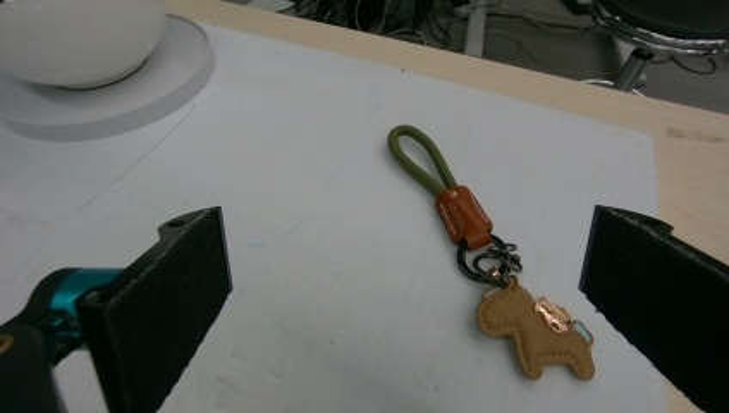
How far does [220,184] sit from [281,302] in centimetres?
9.4

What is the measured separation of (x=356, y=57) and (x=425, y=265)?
24.2cm

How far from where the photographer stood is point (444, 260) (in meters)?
0.209

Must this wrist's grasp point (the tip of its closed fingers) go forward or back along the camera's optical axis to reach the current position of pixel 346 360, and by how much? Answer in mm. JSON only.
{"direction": "forward", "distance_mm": 64}

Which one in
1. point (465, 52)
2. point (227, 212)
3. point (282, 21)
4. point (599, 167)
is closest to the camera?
point (227, 212)

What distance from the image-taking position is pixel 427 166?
0.830 feet

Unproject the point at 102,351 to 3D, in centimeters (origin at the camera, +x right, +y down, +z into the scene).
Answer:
(-3.8, 2.1, 5.4)

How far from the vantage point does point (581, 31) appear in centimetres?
163.1

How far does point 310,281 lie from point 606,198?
192 mm

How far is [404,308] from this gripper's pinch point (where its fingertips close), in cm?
9.2

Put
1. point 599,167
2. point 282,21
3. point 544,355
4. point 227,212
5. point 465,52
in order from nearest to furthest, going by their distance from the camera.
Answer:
point 544,355, point 227,212, point 599,167, point 282,21, point 465,52

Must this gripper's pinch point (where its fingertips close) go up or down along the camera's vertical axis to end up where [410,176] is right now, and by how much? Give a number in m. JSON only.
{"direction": "up", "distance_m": 0.028}

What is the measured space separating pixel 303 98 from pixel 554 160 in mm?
192

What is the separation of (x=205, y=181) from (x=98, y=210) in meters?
0.065

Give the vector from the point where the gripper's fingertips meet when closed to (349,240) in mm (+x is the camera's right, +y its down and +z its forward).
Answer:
(-17, 11, 104)

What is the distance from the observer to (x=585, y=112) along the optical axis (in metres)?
0.318

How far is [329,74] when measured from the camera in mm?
317

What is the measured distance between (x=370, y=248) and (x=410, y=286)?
0.103 ft

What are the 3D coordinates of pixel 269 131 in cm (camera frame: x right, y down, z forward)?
(-6.9, -5.5, 27.4)

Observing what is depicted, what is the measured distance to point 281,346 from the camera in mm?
180

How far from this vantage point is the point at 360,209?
0.231 meters

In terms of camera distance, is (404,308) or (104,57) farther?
(104,57)

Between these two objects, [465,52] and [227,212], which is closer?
[227,212]

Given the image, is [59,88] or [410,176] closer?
[410,176]

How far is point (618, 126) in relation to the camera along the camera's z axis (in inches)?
11.00

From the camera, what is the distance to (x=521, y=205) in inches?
9.18

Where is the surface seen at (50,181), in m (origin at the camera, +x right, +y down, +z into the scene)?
(-0.206, -0.017, 0.243)
